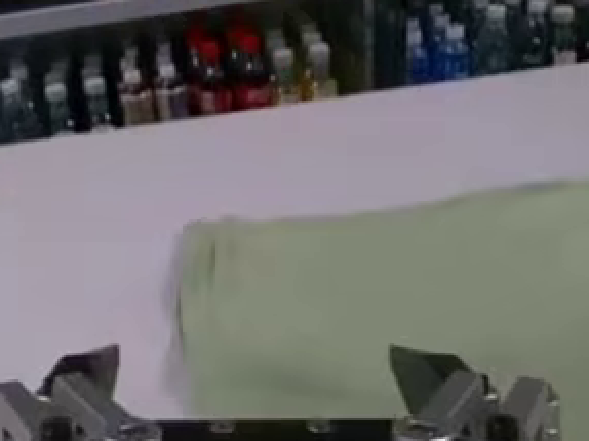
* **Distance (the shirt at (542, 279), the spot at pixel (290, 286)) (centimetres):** 13
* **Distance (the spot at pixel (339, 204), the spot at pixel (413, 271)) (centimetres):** 8
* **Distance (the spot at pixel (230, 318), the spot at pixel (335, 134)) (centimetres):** 20
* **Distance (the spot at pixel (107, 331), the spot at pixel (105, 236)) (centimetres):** 8
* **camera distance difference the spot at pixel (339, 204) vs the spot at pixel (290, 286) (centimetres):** 6
